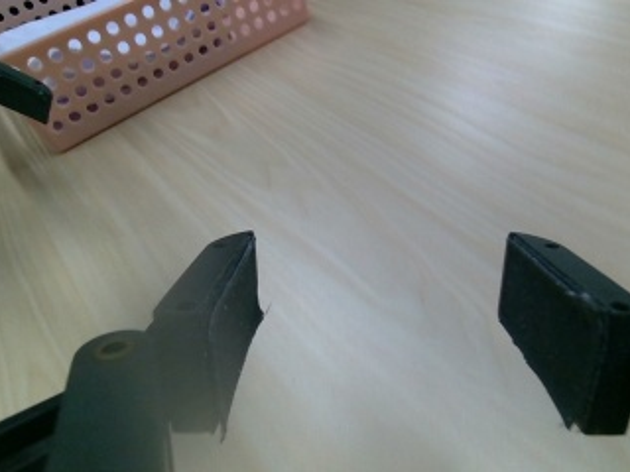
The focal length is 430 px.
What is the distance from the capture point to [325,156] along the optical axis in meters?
0.297

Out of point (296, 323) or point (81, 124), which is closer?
point (296, 323)

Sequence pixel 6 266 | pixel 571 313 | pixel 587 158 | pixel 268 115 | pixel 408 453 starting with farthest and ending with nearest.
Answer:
pixel 268 115, pixel 6 266, pixel 587 158, pixel 408 453, pixel 571 313

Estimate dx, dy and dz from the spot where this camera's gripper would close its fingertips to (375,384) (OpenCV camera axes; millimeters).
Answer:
(11, 61, 81)

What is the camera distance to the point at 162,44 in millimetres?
361

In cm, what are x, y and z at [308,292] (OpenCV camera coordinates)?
(-0.3, 3.0, 23.1)

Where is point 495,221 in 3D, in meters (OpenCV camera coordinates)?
(0.102, -0.008, 0.235)

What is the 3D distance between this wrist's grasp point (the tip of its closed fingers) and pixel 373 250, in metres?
0.129

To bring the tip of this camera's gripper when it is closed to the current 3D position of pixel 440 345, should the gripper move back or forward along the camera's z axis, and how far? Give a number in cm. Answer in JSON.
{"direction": "forward", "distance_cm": 8.6}

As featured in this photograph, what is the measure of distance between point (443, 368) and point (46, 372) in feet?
0.667

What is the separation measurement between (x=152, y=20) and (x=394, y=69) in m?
0.197

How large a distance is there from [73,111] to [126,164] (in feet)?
0.215

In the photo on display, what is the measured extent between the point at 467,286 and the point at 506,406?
0.198ft

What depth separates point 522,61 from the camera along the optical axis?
0.323m

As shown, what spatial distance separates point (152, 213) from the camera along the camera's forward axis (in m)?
0.295

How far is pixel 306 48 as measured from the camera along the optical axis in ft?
1.312

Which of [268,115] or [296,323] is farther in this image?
[268,115]

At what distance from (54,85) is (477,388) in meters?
0.355

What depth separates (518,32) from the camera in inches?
13.81

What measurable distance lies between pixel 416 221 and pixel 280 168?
0.105 metres

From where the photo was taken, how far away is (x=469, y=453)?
0.551 ft

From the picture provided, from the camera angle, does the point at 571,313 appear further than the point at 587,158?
No

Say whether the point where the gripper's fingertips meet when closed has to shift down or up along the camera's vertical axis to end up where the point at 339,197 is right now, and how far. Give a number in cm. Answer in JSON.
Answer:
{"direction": "up", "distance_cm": 3.1}

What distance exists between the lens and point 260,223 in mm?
270

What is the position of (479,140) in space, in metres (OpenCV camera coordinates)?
(0.110, -0.064, 0.278)

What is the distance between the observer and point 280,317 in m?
0.225

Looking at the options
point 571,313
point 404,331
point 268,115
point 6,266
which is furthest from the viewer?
point 268,115
